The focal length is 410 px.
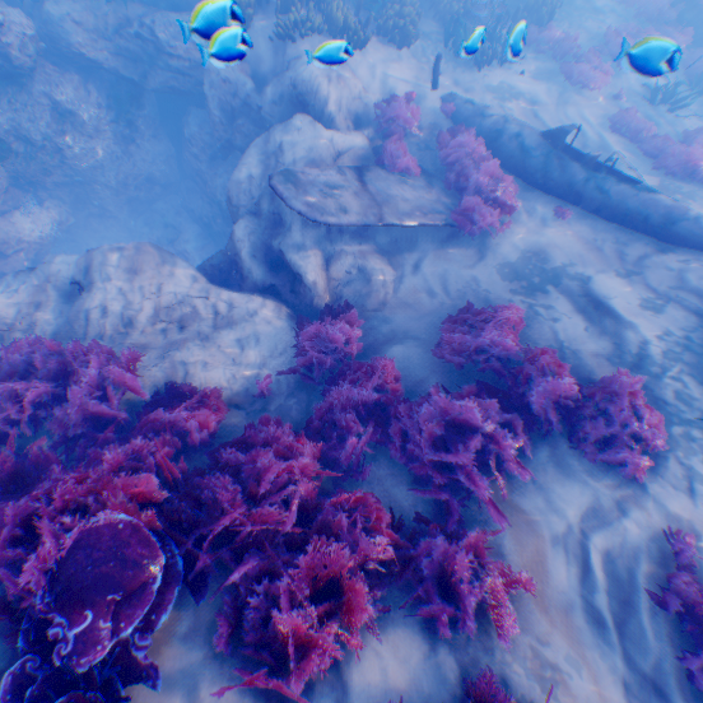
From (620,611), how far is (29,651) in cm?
555

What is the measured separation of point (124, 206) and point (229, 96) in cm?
574

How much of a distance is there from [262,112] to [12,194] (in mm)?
7704

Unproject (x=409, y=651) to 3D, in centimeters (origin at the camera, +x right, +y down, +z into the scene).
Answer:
(55, 291, 413)

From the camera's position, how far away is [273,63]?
416 inches

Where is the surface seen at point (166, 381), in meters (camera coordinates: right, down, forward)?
(-2.87, 0.45, 6.18)

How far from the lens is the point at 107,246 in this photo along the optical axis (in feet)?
24.7

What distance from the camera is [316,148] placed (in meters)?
9.09

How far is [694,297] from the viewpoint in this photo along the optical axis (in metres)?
7.05

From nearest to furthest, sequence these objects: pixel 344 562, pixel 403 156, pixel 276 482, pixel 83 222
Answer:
1. pixel 344 562
2. pixel 276 482
3. pixel 403 156
4. pixel 83 222

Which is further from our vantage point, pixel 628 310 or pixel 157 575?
pixel 628 310

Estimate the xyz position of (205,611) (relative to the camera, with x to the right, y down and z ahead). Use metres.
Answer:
(-1.38, 2.44, 3.87)

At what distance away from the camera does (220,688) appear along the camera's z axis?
3.21m

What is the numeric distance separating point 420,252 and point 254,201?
4057 mm

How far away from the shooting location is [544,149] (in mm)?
9407

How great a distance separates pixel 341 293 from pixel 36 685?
21.6 feet

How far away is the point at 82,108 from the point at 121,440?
11115mm

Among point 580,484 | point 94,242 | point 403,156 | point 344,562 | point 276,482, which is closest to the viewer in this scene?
point 344,562

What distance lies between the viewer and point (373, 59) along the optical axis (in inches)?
433

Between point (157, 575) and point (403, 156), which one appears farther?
point (403, 156)

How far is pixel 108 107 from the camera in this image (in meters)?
11.5

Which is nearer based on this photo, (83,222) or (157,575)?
(157,575)

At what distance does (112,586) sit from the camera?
11.0 feet
